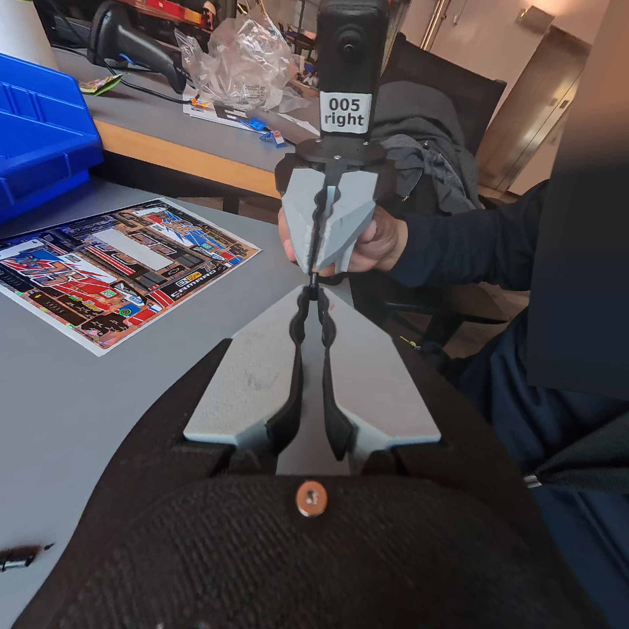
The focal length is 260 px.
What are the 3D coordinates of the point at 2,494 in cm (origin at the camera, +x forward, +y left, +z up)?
(12.2, 14.4, -8.3)

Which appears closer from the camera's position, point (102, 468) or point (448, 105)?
point (102, 468)

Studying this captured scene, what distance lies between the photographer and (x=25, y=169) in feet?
0.750

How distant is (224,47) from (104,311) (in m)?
0.618

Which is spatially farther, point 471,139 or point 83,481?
point 471,139

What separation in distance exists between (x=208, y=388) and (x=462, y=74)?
49.05 inches

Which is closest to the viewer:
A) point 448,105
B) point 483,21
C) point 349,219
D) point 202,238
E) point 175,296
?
point 349,219

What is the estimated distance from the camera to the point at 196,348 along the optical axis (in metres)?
0.205

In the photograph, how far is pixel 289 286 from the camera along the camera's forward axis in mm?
291

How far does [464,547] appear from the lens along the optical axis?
1.73 inches

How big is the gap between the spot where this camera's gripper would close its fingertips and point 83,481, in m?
0.154

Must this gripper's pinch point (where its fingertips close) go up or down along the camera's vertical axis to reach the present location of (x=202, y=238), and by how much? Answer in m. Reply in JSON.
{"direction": "up", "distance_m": 0.074}

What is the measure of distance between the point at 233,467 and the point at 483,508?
2.02 inches

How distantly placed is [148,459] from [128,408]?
0.131 m

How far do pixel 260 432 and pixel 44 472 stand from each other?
146mm

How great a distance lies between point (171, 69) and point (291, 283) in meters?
0.490

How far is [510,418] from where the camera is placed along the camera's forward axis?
0.733 ft

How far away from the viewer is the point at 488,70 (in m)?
4.352

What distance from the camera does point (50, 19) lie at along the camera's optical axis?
1.754ft

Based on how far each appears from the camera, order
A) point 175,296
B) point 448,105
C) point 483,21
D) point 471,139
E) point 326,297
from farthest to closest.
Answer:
point 483,21, point 471,139, point 448,105, point 175,296, point 326,297

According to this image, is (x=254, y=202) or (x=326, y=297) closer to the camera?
(x=326, y=297)

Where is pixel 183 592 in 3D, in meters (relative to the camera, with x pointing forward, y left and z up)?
(0.040, 0.020, -0.042)

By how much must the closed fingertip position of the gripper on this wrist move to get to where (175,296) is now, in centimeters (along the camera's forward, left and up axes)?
(8.3, 12.4, 0.1)

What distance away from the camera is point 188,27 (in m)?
3.245

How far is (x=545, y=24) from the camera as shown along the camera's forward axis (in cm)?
393.8

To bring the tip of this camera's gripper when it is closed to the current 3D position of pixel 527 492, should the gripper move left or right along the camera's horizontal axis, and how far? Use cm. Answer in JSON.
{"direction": "right", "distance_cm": 4.4}

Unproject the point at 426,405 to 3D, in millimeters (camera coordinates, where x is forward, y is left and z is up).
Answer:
(72, -31, -25)
